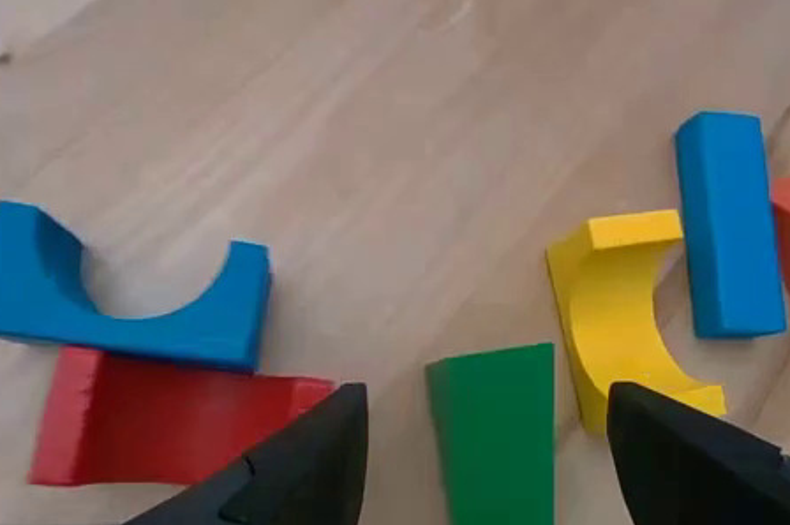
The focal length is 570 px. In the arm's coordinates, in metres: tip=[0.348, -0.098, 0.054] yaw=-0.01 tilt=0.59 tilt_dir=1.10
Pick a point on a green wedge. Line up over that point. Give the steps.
Green wedge: pixel (498, 451)
Going straight down, the gripper lands at: (406, 414)
Gap right in the picture ≈ 0.021 m
Gap up in the picture ≈ -0.010 m
Picture right, in the arm's axes = (cos(yaw), sin(yaw)) = (cos(-0.01), sin(-0.01)) = (1.000, -0.010)
Picture up, in the arm's axes = (-sin(yaw), cos(yaw)) = (0.010, 1.000)
Move = gap right · picture right + gap up · picture up = 0.021 · (1.000, -0.010) + (-0.010) · (0.010, 1.000) = (0.021, -0.010) m
Goal = tip + move = (0.348, -0.098) + (0.021, -0.010) = (0.369, -0.108) m
Length of the move = √(0.021² + (-0.010)²) = 0.023 m
Lined up already (within 0.02 m)? 0.023 ≥ 0.02, so no
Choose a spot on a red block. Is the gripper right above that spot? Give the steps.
Red block: pixel (163, 423)
Going straight down, the gripper lands at: (406, 414)
Gap right in the picture ≈ -0.064 m
Gap up in the picture ≈ -0.002 m
Picture right, in the arm's axes = (cos(yaw), sin(yaw)) = (cos(-0.01), sin(-0.01)) = (1.000, -0.010)
Picture up, in the arm's axes = (-sin(yaw), cos(yaw)) = (0.010, 1.000)
Move = gap right · picture right + gap up · picture up = -0.064 · (1.000, -0.010) + (-0.002) · (0.010, 1.000) = (-0.064, -0.001) m
Goal = tip + move = (0.348, -0.098) + (-0.064, -0.001) = (0.284, -0.099) m
Length of the move = √((-0.064)² + (-0.001)²) = 0.064 m
Lined up (within 0.02 m)? 0.064 ≥ 0.02, so no
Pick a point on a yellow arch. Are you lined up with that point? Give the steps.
Yellow arch: pixel (619, 326)
Going straight down, the gripper lands at: (406, 414)
Gap right in the picture ≈ 0.065 m
Gap up in the picture ≈ 0.027 m
Picture right, in the arm's axes = (cos(yaw), sin(yaw)) = (cos(-0.01), sin(-0.01)) = (1.000, -0.010)
Picture up, in the arm's axes = (-sin(yaw), cos(yaw)) = (0.010, 1.000)
Move = gap right · picture right + gap up · picture up = 0.065 · (1.000, -0.010) + 0.027 · (0.010, 1.000) = (0.065, 0.026) m
Goal = tip + move = (0.348, -0.098) + (0.065, 0.026) = (0.413, -0.072) m
Length of the move = √(0.065² + 0.026²) = 0.070 m
Lined up (within 0.02 m)? 0.070 ≥ 0.02, so no
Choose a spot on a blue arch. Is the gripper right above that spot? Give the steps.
Blue arch: pixel (126, 337)
Going straight down, the gripper lands at: (406, 414)
Gap right in the picture ≈ -0.070 m
Gap up in the picture ≈ 0.017 m
Picture right, in the arm's axes = (cos(yaw), sin(yaw)) = (cos(-0.01), sin(-0.01)) = (1.000, -0.010)
Picture up, in the arm's axes = (-sin(yaw), cos(yaw)) = (0.010, 1.000)
Move = gap right · picture right + gap up · picture up = -0.070 · (1.000, -0.010) + 0.017 · (0.010, 1.000) = (-0.070, 0.018) m
Goal = tip + move = (0.348, -0.098) + (-0.070, 0.018) = (0.278, -0.080) m
Length of the move = √((-0.070)² + 0.018²) = 0.072 m
Lined up (within 0.02 m)? 0.072 ≥ 0.02, so no
